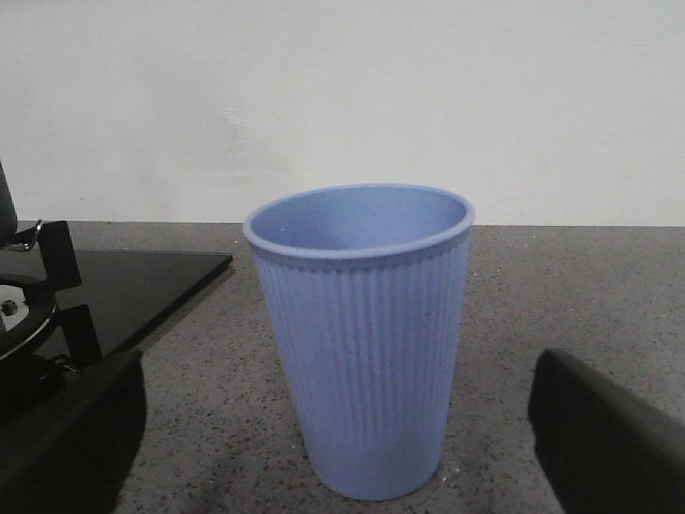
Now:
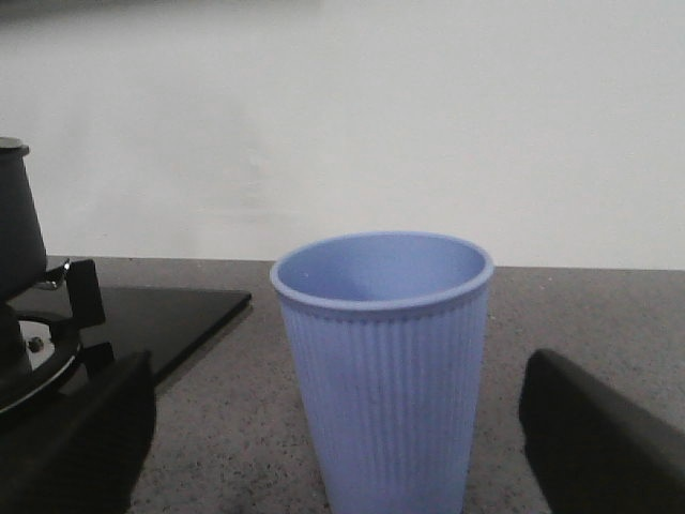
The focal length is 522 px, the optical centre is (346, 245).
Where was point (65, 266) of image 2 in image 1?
[37, 227]
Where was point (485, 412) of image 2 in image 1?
[466, 366]
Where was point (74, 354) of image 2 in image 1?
[49, 317]
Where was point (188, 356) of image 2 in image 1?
[168, 316]
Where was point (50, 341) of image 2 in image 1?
[24, 303]
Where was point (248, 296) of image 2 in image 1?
[229, 257]
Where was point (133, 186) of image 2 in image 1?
[108, 147]
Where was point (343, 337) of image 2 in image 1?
[316, 286]
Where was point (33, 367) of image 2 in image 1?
[7, 329]
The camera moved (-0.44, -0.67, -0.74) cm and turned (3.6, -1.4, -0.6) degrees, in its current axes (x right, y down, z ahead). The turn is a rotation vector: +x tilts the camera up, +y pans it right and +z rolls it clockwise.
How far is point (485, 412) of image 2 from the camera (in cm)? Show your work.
In image 1: (466, 366)
Lens distortion: small
Corrected for the turn = (466, 366) rotated by (-3.6, 1.4, 0.6) degrees = (480, 403)
Disparity in y = 403 − 412 = -9 px, too small to triangulate
Depth ≈ 28.6 cm
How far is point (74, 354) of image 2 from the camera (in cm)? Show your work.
In image 1: (49, 317)
Lens distortion: small
Corrected for the turn = (49, 317) rotated by (-3.6, 1.4, 0.6) degrees = (62, 346)
Disparity in x = 62 − 74 = -12 px
Pixels from centre = 62 − 346 = -284 px
Depth = (focal length × move right − pixels from centre × move ahead) ÷ disparity = (522 × (-0.44) − (-284) × (-0.74)) ÷ (-12) = (-229.68 − 210.16) ÷ (-12) = -439.84 ÷ (-12) = 36.7 cm
